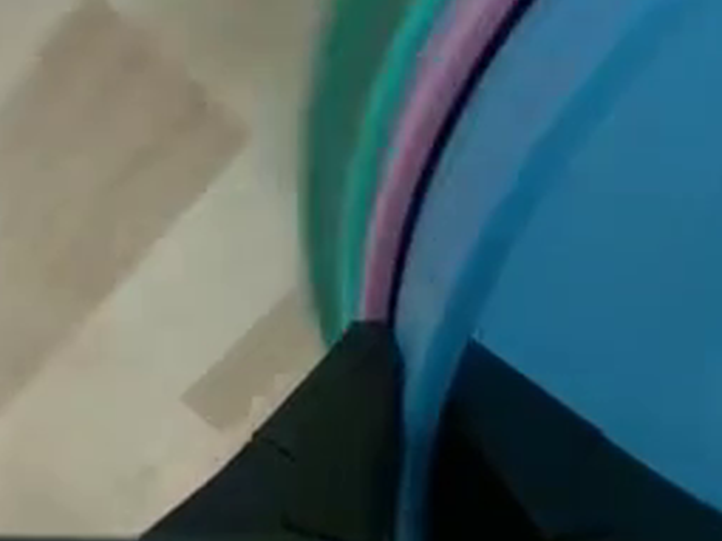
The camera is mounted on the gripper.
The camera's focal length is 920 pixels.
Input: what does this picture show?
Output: a close-up of dark gripper fingers at the rim of a round blue object, with pink and green curved edges beside it over a pale surface.
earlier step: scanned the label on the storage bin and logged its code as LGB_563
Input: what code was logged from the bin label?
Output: LGB_563
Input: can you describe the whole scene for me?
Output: a large round blue object fills the right side, with curved pink and green edges showing along its left. dark gripper fingers come in from the bottom, at the rim of the blue object. the surface on the left is pale with light brown patches, a bit like wood.
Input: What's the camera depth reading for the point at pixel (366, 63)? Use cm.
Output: ~19.1 cm
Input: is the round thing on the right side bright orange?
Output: no, it's blue
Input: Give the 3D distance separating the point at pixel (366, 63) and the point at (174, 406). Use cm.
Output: ~8.9 cm
